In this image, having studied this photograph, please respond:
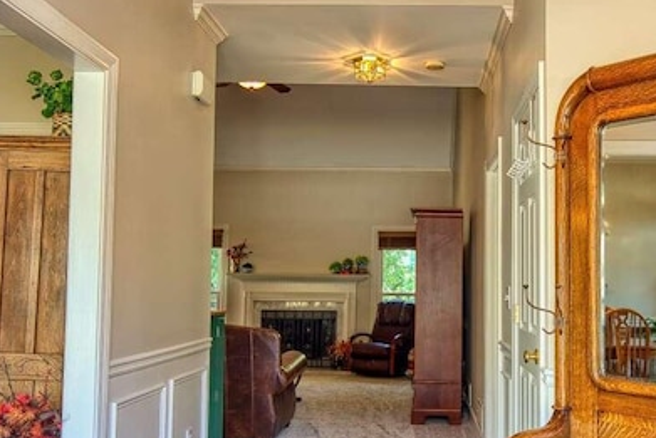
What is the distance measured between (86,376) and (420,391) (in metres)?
3.78

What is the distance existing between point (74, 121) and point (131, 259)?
0.62 meters

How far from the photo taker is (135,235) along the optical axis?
3055mm

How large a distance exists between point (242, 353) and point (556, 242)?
3724 mm

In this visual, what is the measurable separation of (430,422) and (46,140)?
4.22 metres

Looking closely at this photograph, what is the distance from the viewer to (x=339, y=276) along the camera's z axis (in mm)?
9791

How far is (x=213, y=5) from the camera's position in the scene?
151 inches

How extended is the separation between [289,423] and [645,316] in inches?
177

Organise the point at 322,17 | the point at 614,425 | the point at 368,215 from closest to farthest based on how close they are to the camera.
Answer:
the point at 614,425
the point at 322,17
the point at 368,215

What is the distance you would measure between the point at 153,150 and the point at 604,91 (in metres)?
2.16

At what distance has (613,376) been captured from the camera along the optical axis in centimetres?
171

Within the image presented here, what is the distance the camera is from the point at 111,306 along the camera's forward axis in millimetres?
2803

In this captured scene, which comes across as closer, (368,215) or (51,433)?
(51,433)

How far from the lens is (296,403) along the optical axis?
6396mm

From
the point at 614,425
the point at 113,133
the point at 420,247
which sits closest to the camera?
the point at 614,425

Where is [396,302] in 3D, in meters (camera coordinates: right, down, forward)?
(0.98, 1.18, 9.45)

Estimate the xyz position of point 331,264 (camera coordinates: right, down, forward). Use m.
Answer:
(0.06, 0.67, 9.96)

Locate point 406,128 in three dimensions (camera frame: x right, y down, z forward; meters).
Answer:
(1.13, -1.28, 9.53)

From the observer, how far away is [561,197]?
1836mm

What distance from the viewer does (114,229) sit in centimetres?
285

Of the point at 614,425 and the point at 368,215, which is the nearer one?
the point at 614,425

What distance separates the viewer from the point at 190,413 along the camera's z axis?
12.3 feet

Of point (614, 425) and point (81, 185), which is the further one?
point (81, 185)
